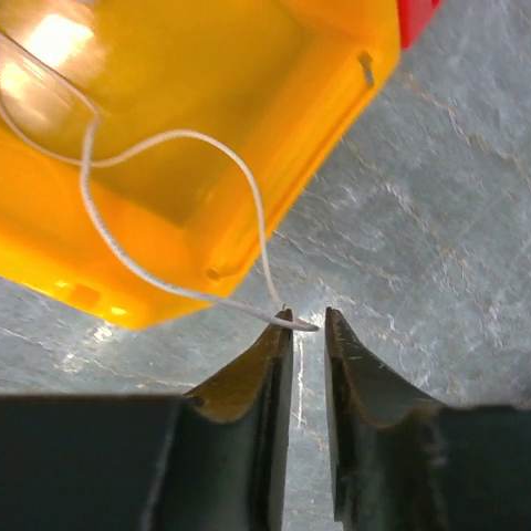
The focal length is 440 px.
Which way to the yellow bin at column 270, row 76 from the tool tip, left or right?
Pretty sure it's left.

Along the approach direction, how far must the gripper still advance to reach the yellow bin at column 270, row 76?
About 3.5 in.

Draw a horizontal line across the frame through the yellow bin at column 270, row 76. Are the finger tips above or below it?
The finger tips appear below the yellow bin at column 270, row 76 in the frame.

